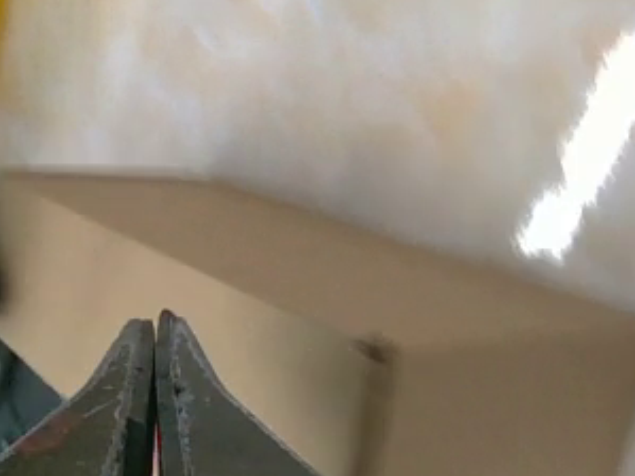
The scene depth at the spot at (536, 398) is 17.5 centimeters.
The spot at (294, 198) appears at a camera distance of 29.7 centimeters.
The scene depth at the spot at (508, 236) is 23.6 centimeters.
